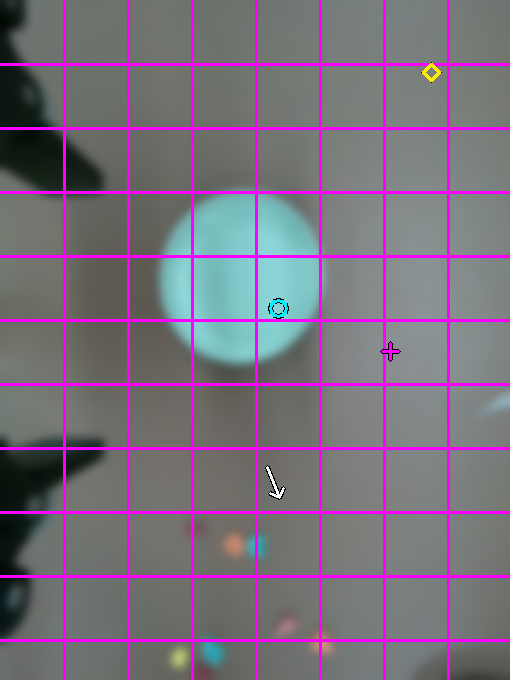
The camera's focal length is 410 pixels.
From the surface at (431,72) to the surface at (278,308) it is 296mm.
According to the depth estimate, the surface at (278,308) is 485mm from the camera.
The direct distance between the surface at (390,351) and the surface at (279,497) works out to 222mm.
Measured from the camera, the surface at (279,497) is 504mm away.
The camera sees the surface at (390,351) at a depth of 459mm.
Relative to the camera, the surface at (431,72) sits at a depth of 430mm.
